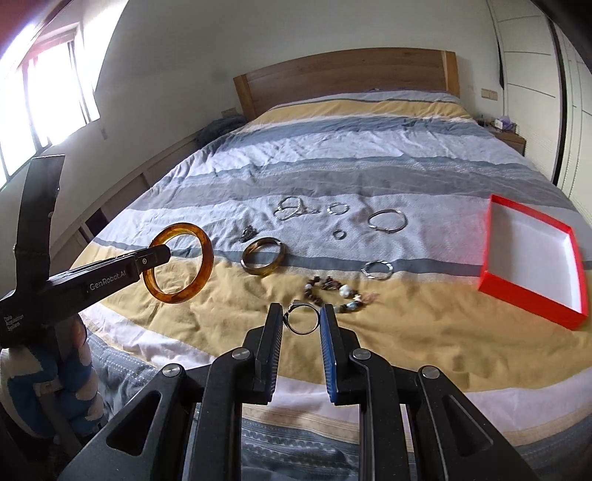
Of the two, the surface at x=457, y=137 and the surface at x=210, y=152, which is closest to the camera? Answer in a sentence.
It looks like the surface at x=457, y=137 is nearer.

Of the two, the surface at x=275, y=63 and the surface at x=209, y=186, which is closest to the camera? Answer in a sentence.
It looks like the surface at x=209, y=186 is nearer.

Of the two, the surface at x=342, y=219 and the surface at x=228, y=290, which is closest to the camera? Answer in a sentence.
It looks like the surface at x=228, y=290 is nearer.

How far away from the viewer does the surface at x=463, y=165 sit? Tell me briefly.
Looks like 0.482 m.

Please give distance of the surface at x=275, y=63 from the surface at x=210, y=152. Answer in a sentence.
They're about 1.062 m apart.

